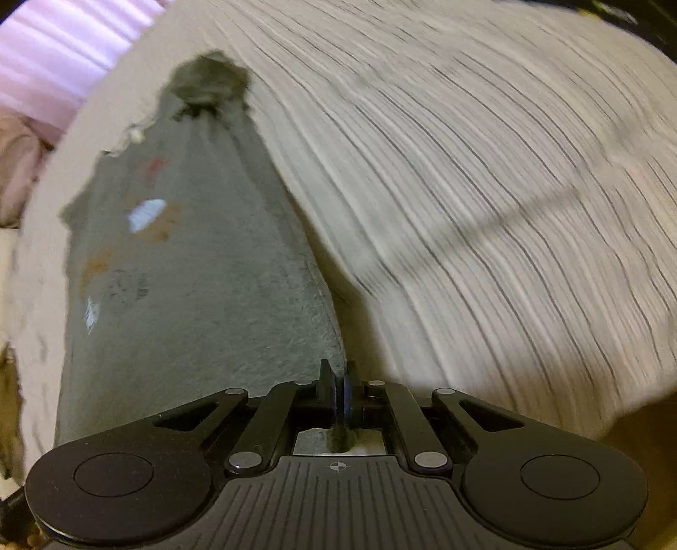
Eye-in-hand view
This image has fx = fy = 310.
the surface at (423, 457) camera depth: 2 in
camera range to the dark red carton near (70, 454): dark red carton not visible
